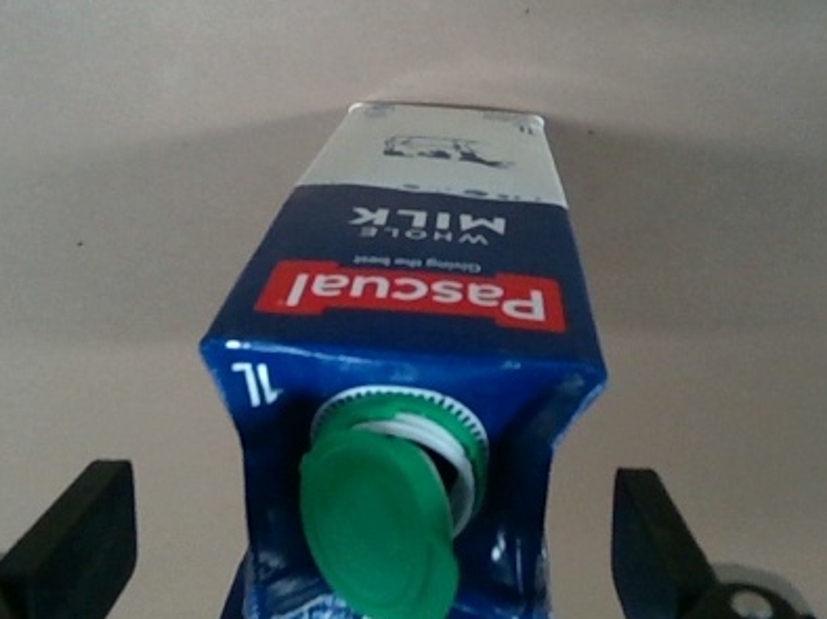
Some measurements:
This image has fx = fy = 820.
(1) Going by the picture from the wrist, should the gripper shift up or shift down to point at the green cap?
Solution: Up
